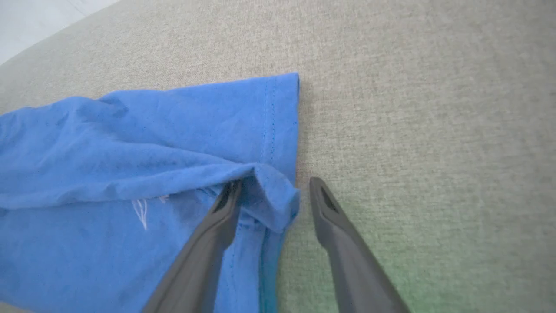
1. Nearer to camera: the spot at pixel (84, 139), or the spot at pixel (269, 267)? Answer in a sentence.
Between the spot at pixel (84, 139) and the spot at pixel (269, 267), the one closer to the camera is the spot at pixel (269, 267).
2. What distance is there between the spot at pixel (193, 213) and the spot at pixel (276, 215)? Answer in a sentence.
A string stretched from the spot at pixel (193, 213) to the spot at pixel (276, 215) would measure 1.8 in.
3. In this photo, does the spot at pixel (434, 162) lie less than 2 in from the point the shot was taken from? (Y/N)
N
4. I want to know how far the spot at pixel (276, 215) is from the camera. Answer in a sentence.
The estimated depth of the spot at pixel (276, 215) from the camera is 3.8 in.
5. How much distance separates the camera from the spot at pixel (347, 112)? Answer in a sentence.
Measured from the camera, the spot at pixel (347, 112) is 4.4 in away.
